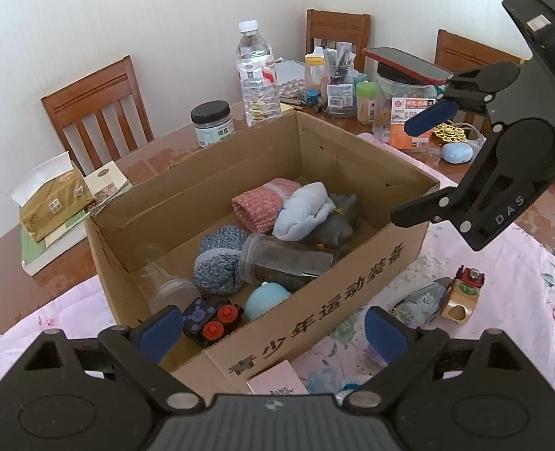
Is the black-lidded jar at pixel [211, 124] more than 90 cm from where the picture was taken? Return a boolean.
False

What's the depth of the point at [62, 151] in this frame?
~100.5 cm

Which of the red-cased phone at pixel [406, 66] and the toy train at pixel [462, 294] is the camera farther from?
The red-cased phone

Which of the pink box at pixel [277, 381] or the pen holder at pixel [340, 82] is the shorter distance from the camera?
The pink box

How far back from the lens is the tissue pack at pixel [54, 202]?
~39.6 cm

Between the point at [383, 23] and the open cardboard box at pixel [360, 289], which is at greater depth?
The point at [383, 23]

Looking at this photo, what's the depth of the point at [202, 164]?
~35.1 cm

The point at [175, 406] is it farther from camera than the point at [287, 155]? Return a boolean.
False

